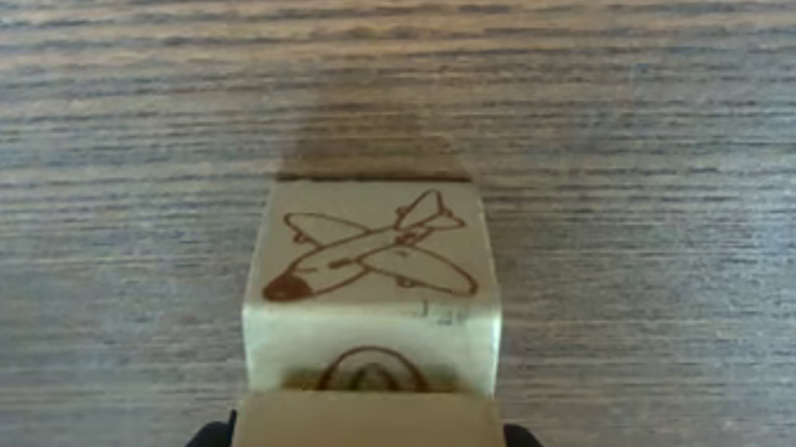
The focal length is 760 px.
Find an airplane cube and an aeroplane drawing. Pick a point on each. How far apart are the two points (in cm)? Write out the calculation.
Airplane cube: pixel (373, 303), depth ≈ 8.8 cm
Aeroplane drawing: pixel (359, 251), depth ≈ 9.7 cm
Difference across the image ≈ 0.6 cm
Depth difference = 9.7 − 8.8 = 0.9 cm
Distance = √(difference across the image² + depth difference²) = √(0.6² + 0.9²) = 1.1 cm
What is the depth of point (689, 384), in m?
0.133
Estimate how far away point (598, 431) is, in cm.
13.9
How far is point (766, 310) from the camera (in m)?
0.124
